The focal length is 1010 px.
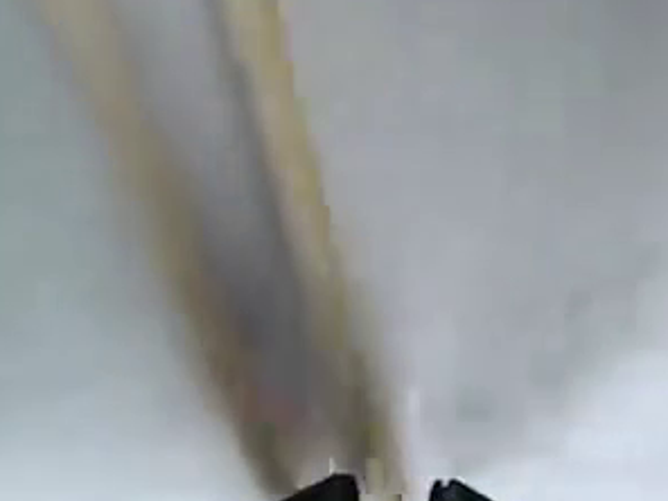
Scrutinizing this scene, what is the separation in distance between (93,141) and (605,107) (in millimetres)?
67

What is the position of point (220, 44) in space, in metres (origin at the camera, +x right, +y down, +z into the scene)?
(-0.014, -0.026, 0.134)

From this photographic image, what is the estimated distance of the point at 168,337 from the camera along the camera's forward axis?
0.483ft

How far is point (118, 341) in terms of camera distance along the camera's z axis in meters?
0.147

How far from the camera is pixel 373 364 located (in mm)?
147

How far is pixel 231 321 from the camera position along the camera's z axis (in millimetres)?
146

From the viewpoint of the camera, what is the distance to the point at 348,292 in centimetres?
14.3

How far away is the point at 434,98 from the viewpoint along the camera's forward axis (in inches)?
5.27

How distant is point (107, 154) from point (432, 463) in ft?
0.211

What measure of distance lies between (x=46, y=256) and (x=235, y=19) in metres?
0.042

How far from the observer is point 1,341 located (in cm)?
14.8

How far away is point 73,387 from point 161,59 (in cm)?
4.9

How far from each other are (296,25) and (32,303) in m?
0.054

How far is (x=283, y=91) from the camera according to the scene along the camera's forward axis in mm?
135

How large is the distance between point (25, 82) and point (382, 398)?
64mm

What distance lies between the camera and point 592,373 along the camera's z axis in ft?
0.474

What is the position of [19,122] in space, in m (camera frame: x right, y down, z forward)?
(-0.041, -0.016, 0.138)

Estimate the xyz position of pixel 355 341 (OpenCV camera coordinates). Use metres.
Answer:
(0.003, 0.013, 0.146)
